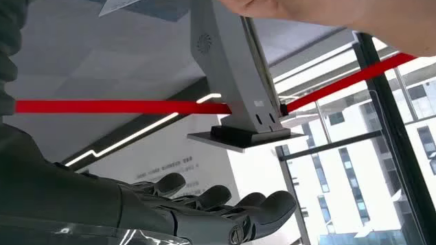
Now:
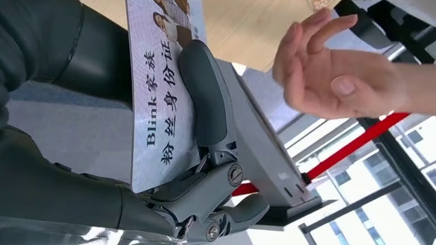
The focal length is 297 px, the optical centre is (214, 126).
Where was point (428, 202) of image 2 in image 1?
[402, 155]
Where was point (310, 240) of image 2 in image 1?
[284, 168]
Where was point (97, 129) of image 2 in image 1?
[90, 24]
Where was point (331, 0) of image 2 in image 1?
out of view
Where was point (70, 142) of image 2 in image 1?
[62, 33]
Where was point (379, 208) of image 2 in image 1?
[357, 152]
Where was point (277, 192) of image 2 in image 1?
[248, 117]
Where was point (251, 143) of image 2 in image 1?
[235, 66]
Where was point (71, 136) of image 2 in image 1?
[62, 27]
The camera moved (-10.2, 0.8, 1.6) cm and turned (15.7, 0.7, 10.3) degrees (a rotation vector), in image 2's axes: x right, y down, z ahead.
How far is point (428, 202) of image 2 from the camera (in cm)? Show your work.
Match in image 1: (402, 155)
Lens distortion: small
Corrected for the turn = (402, 155) rotated by (-15.7, -0.7, -10.3) degrees = (416, 204)
Parallax in x = 416 - 428 = -12 px
Pixels from centre = 416 - 214 = 202 px
Depth = (focal length * move right - pixels from centre * move ahead) / parallax = (297 * (-10.2) - 202 * 1.6) / (-12) = (-3029.4 - 323.2) / (-12) = -3352.6 / (-12) = 279.4 cm
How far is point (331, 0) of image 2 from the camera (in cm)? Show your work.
Match in image 1: out of view, so can't triangulate
Estimated depth: about 52.2 cm
